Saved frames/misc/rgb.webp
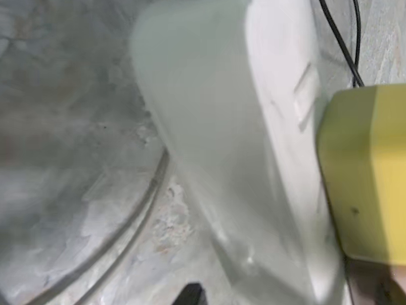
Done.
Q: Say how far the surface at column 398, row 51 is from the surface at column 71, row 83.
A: 376 mm
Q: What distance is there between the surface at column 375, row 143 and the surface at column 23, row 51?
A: 97 mm
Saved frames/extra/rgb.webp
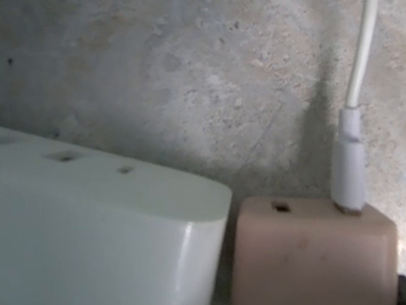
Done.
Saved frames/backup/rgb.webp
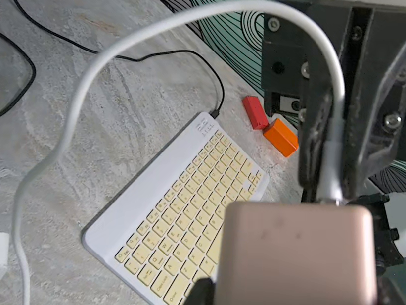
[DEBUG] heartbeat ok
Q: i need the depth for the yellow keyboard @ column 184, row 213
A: 434 mm
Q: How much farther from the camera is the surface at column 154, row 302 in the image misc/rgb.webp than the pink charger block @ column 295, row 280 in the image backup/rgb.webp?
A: 65 mm
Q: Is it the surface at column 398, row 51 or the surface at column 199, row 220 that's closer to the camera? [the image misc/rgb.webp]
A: The surface at column 199, row 220
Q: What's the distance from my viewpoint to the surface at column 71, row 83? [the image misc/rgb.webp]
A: 115 mm
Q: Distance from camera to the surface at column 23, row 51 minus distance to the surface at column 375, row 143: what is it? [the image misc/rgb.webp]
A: 35 mm
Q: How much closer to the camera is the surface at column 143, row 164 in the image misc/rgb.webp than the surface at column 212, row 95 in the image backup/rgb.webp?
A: 427 mm
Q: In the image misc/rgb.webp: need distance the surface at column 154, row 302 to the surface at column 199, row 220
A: 34 mm
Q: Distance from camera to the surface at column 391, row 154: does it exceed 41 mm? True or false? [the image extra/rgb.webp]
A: True
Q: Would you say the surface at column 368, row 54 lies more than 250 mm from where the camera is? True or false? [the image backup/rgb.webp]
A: False
